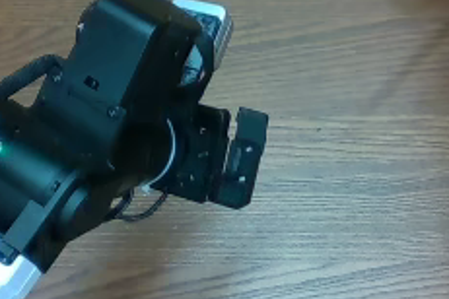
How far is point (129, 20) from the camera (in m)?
0.459
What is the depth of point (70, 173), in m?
0.424
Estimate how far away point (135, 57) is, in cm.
46.1
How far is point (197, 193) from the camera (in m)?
0.587
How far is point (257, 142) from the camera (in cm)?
59.5
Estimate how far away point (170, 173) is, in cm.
58.5
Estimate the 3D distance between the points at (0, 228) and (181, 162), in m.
0.192
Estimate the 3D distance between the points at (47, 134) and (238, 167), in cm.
18.9
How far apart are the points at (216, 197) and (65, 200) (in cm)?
19.0
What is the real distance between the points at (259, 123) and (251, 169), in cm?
3.2
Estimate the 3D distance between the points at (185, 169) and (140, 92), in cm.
11.4
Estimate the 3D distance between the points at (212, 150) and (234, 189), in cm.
3.5
